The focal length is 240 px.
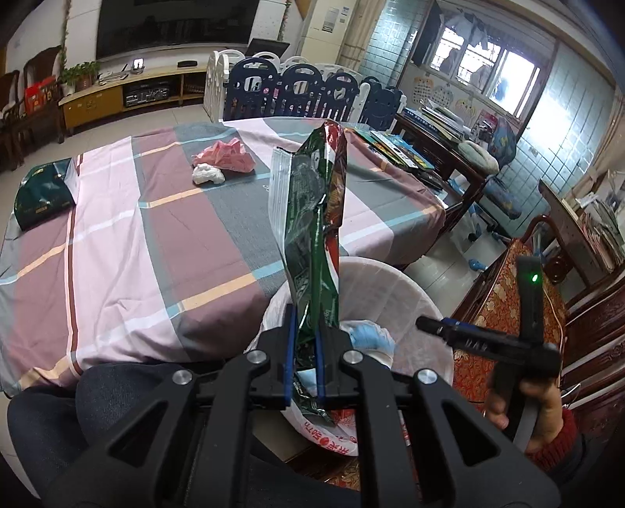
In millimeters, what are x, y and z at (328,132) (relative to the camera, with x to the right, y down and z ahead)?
(14, -67, 123)

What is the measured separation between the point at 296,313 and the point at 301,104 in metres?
1.90

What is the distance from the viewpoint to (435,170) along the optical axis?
976 mm

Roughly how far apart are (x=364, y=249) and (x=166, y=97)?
2.35 meters

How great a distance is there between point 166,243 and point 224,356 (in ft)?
0.60

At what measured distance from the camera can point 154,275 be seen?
27.3 centimetres

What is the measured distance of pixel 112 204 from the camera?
1.067ft

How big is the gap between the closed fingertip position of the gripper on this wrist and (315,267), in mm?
34

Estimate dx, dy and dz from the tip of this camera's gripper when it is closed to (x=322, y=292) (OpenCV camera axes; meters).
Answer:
(0.009, -0.016, -0.020)

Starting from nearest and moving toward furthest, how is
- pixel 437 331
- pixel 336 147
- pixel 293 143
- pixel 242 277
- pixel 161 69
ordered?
pixel 336 147
pixel 437 331
pixel 242 277
pixel 293 143
pixel 161 69

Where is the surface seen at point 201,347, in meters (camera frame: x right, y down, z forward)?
(-0.127, 0.121, 0.266)

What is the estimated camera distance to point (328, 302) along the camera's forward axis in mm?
111

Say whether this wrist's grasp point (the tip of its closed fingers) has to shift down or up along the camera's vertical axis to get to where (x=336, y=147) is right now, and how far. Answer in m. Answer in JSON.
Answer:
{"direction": "up", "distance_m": 0.090}

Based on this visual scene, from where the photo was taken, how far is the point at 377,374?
0.214 feet

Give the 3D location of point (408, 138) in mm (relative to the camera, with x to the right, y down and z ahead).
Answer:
(534, -572, 1042)

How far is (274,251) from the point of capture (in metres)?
0.35

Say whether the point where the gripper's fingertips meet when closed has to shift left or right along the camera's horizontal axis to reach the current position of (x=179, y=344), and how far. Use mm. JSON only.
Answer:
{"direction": "left", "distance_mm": 145}

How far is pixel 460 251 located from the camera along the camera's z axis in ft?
4.37

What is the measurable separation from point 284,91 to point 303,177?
1.74 m

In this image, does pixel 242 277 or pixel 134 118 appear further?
pixel 134 118

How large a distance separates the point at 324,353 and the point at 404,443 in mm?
44

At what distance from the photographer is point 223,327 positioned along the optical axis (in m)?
0.28

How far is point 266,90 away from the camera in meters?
1.39

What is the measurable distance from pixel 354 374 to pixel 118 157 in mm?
627

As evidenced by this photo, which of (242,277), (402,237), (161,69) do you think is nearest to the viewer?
(242,277)

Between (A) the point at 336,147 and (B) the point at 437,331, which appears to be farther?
(B) the point at 437,331

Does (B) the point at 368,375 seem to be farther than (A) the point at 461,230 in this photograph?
No
